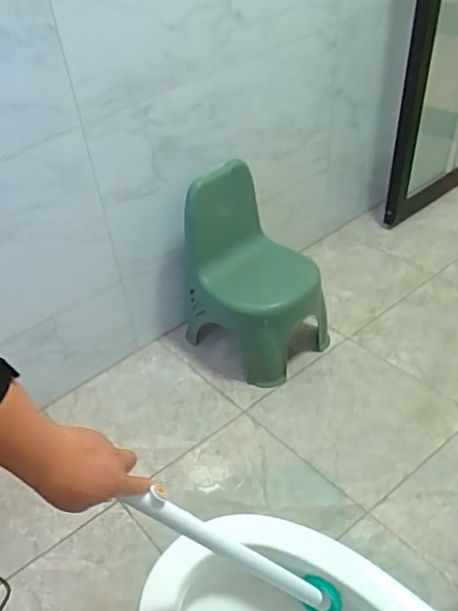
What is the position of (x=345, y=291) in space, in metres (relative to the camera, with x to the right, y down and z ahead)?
(0.353, -0.031, 1.732)

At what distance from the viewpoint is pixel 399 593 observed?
0.670 m

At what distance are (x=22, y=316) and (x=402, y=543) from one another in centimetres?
99.4

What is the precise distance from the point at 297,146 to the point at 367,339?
56.1cm

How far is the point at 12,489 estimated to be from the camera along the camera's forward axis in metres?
1.260

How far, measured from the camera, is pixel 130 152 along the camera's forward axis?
130.5 centimetres

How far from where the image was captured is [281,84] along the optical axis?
1.434m

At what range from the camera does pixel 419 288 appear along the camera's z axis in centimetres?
168.2

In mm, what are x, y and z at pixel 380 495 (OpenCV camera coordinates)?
(346, 437, 1226)

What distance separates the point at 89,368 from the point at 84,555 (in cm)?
53.2

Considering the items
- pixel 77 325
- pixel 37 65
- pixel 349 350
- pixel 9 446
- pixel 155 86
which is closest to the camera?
pixel 9 446

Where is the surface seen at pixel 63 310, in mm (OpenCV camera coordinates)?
(-416, 17, 1350)

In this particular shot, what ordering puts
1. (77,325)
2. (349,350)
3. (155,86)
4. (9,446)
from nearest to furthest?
(9,446) → (155,86) → (77,325) → (349,350)

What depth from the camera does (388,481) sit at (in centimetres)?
124.6

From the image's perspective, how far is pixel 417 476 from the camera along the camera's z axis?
1.234 metres

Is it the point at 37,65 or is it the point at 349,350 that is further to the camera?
the point at 349,350

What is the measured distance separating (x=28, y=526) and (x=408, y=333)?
114.1 centimetres

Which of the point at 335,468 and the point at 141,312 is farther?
the point at 141,312

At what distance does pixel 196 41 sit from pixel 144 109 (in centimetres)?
17.9

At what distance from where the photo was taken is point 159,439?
1299mm

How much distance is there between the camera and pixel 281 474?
4.046ft

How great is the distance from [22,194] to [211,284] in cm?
49.2
